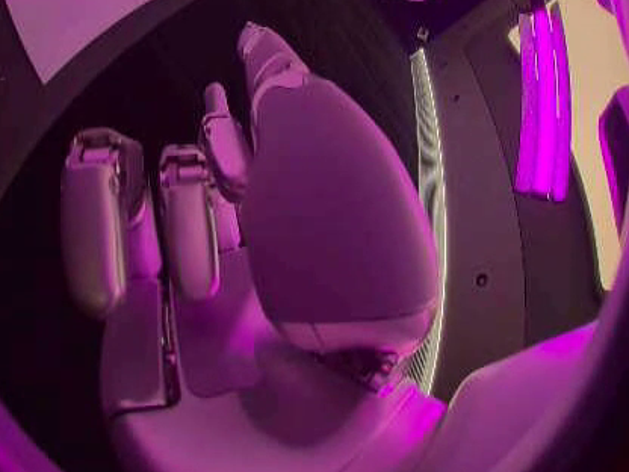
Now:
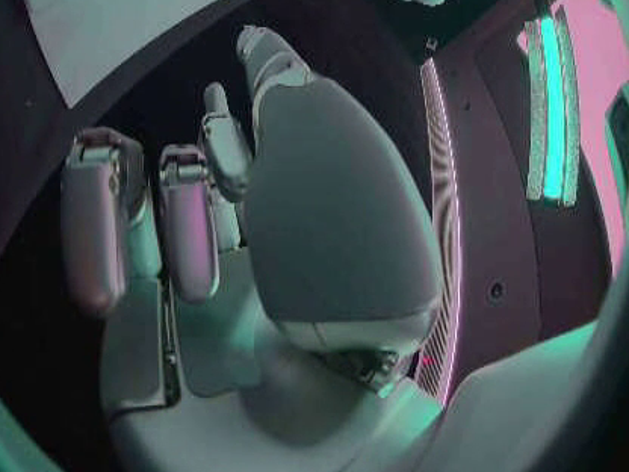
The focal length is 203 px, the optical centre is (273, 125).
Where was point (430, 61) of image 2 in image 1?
[420, 51]
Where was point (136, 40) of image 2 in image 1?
[114, 10]
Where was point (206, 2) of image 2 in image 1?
out of view
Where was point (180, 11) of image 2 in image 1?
out of view
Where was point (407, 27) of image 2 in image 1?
[398, 16]
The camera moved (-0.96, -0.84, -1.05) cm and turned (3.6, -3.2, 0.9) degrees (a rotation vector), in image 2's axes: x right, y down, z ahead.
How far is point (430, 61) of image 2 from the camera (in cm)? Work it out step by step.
Match in image 1: (420, 51)
Lens distortion: too large to triangulate
Estimated depth ≈ 213.9 cm
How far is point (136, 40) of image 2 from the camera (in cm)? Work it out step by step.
Match in image 1: (114, 10)
Lens distortion: too large to triangulate
Estimated depth ≈ 19.5 cm
